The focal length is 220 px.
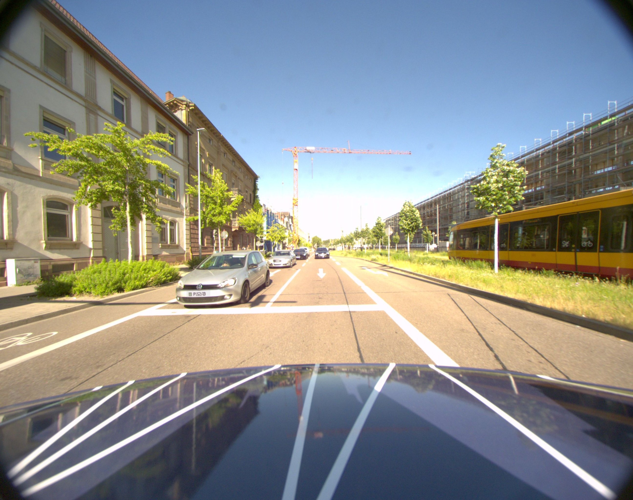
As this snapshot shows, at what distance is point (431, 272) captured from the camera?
33.4 feet

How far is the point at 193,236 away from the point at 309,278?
48.9 feet

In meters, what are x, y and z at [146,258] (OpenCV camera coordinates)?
(-11.88, 0.45, 15.42)

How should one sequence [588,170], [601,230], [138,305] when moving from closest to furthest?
[138,305]
[601,230]
[588,170]

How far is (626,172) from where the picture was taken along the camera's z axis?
3231 centimetres

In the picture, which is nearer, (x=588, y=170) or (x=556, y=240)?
(x=556, y=240)

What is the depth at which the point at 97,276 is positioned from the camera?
319 inches

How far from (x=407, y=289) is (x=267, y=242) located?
37957mm

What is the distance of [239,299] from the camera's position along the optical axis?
580 centimetres

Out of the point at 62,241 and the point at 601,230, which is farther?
the point at 62,241

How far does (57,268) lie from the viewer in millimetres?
10395

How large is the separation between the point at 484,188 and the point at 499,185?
58cm

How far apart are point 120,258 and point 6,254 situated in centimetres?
535

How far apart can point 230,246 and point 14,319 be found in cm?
2460

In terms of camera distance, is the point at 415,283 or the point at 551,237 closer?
the point at 415,283

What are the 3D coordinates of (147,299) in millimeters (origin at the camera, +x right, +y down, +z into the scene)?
(-5828, 1623, 7626)

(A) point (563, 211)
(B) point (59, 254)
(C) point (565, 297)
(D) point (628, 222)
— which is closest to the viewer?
(C) point (565, 297)

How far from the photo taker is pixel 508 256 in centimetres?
1228

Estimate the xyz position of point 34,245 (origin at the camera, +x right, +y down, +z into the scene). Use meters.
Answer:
(-12.13, -0.27, 9.50)

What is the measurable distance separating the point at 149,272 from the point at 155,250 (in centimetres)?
900

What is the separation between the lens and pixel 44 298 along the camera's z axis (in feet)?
22.9

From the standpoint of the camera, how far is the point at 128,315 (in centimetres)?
580

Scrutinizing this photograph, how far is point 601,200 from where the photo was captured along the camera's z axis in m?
8.06
